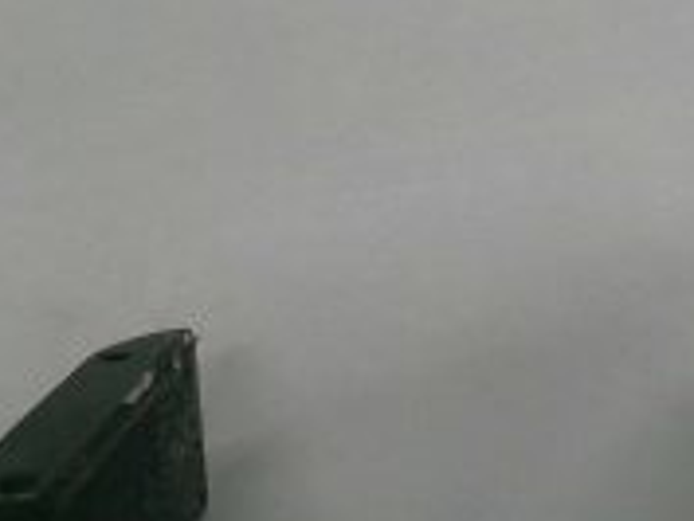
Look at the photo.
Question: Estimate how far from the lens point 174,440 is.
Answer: roughly 8.8 centimeters

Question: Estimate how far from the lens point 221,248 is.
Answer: roughly 13.4 centimeters

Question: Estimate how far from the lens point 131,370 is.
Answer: roughly 8.5 centimeters

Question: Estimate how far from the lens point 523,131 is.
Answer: roughly 14.0 centimeters

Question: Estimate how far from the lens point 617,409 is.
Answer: roughly 11.3 centimeters

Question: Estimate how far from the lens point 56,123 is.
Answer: roughly 15.1 centimeters

